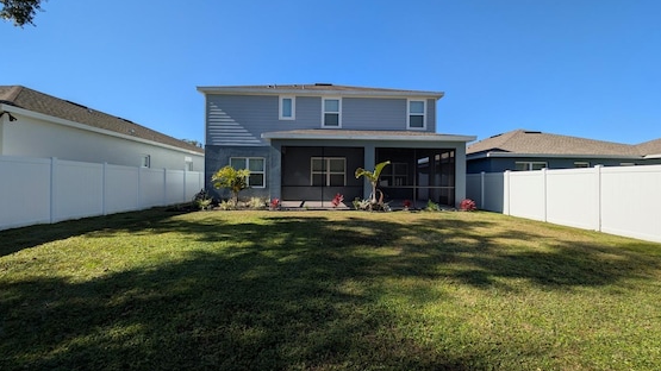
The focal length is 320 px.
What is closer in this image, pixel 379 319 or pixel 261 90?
pixel 379 319

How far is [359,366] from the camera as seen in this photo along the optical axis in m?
2.48

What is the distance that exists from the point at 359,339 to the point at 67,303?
10.6ft

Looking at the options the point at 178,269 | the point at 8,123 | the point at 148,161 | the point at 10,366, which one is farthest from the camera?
the point at 148,161

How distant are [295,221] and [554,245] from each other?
6.61 m

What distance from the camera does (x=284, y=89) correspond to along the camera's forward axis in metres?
15.7

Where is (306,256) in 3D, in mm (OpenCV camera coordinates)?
(-425, 1259, 5767)

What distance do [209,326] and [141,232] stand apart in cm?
580

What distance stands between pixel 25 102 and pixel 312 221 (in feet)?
36.9

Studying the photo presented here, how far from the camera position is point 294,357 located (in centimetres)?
261

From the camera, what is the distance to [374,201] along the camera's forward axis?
1333 cm

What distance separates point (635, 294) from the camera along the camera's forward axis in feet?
13.3

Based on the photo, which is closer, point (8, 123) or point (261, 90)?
point (8, 123)

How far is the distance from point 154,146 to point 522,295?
66.2ft

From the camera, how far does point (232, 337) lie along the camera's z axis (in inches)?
115

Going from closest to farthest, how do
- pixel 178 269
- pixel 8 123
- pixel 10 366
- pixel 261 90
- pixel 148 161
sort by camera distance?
1. pixel 10 366
2. pixel 178 269
3. pixel 8 123
4. pixel 261 90
5. pixel 148 161

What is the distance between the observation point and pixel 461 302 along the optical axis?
374cm

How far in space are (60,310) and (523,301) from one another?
16.9 feet

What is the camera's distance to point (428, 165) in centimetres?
2080

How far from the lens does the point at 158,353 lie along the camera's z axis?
266cm

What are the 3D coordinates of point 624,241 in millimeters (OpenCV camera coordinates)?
(6744, 1290, 7281)

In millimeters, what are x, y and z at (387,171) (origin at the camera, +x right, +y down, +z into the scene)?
(3509, -860, 19667)
